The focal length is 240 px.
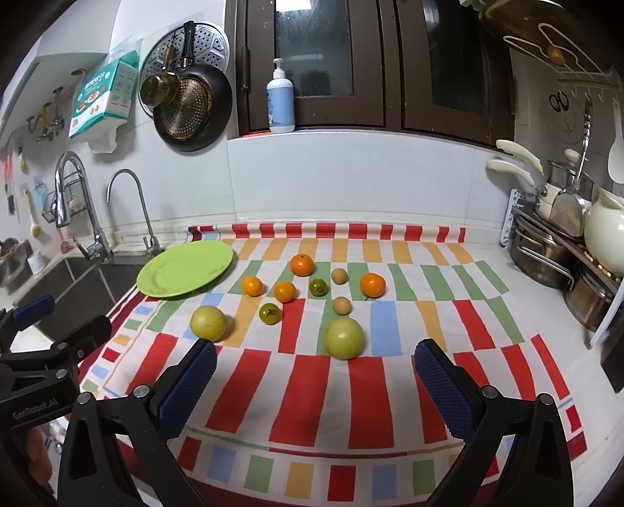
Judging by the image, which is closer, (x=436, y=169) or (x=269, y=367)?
(x=269, y=367)

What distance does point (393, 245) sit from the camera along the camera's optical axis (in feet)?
1.731

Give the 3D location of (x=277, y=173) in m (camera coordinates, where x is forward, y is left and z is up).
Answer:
(0.517, 0.087, 0.218)

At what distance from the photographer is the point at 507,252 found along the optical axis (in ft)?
1.619

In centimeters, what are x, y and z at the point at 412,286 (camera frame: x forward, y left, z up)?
(39.4, -16.8, -3.1)

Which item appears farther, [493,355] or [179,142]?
[179,142]

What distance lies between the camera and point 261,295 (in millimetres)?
388

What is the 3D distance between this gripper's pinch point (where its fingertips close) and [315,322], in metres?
0.206

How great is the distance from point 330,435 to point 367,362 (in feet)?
0.336

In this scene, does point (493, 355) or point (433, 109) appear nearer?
point (493, 355)

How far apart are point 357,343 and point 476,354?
17.1 cm

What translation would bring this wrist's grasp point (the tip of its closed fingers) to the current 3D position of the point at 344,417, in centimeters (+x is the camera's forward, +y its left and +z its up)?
(7.9, -2.8, -11.3)

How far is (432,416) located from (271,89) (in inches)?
24.86

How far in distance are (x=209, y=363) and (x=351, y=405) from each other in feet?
0.589

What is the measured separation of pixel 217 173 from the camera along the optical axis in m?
0.525

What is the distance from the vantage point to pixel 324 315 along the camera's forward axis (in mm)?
343

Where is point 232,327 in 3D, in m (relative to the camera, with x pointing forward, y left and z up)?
(0.324, 0.119, -0.084)

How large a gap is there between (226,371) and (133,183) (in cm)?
65.3

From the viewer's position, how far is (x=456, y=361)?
25.1 cm

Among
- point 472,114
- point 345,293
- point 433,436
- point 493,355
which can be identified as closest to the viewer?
point 433,436

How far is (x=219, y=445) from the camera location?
0.175 metres

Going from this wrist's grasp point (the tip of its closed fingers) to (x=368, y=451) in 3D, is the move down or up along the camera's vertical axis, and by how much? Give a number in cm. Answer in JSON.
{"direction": "down", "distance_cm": 13.4}

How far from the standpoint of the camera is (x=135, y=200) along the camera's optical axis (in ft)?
1.877

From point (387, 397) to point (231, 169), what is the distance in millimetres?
552

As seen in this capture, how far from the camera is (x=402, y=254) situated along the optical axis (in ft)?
1.614

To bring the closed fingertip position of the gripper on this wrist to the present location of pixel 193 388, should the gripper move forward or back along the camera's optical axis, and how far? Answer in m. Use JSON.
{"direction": "back", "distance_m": 0.050}

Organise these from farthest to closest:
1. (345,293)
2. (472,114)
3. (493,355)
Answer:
(472,114), (345,293), (493,355)
